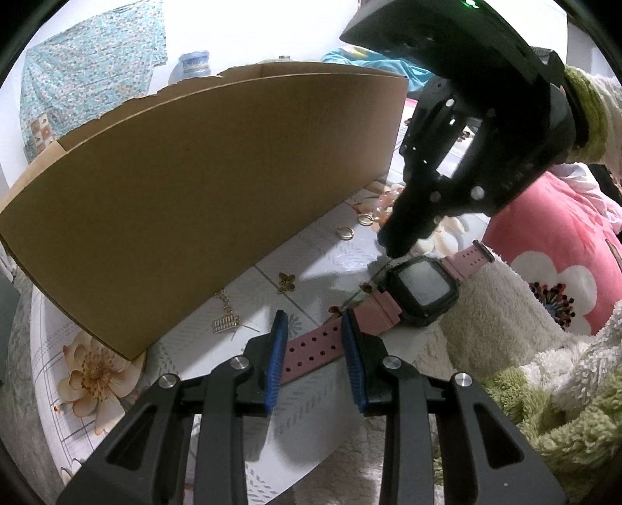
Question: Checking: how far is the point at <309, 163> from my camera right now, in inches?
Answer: I'd estimate 6 in.

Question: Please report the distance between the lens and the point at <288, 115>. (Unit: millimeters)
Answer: Approximately 104 mm.

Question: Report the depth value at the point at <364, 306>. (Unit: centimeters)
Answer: That's 14 cm.

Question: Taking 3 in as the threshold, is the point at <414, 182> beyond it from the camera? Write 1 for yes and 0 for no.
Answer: 1

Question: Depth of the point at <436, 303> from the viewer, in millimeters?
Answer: 130 mm.

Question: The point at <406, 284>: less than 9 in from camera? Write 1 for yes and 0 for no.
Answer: 1

